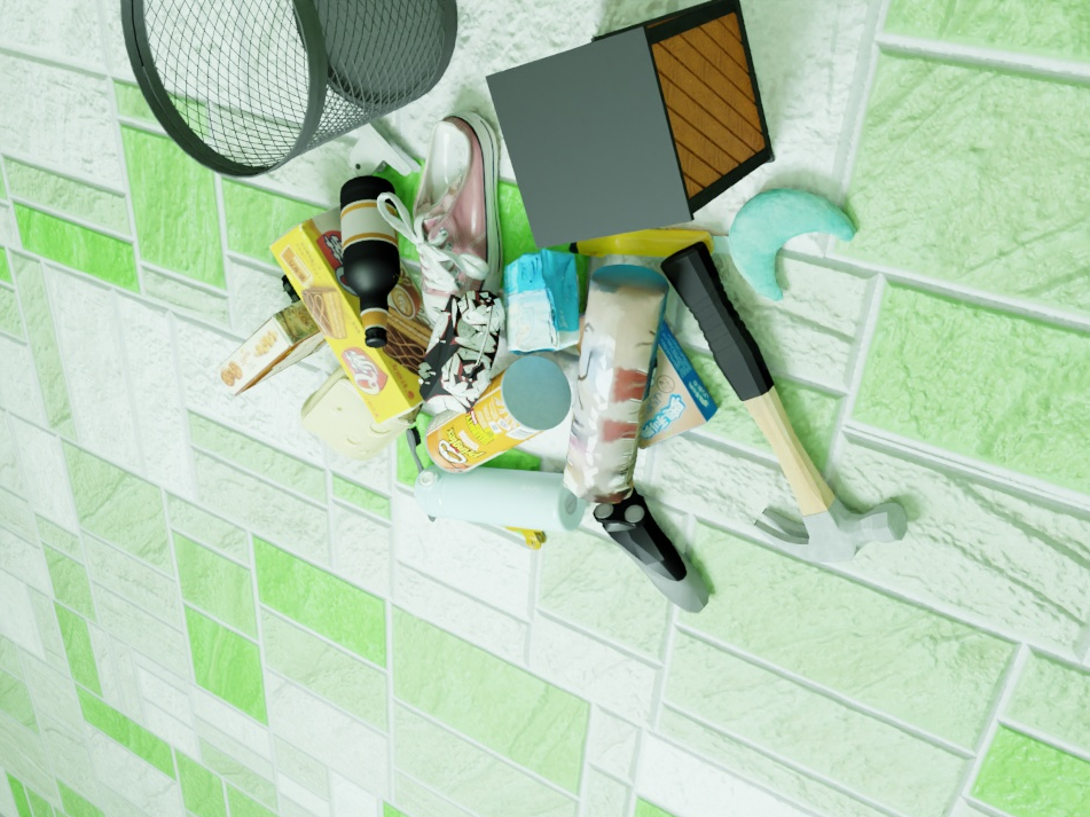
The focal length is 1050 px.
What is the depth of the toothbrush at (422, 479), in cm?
127.5
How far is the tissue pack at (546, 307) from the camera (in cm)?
100.6
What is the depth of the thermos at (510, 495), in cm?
120.6
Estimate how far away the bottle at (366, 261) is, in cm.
109.2
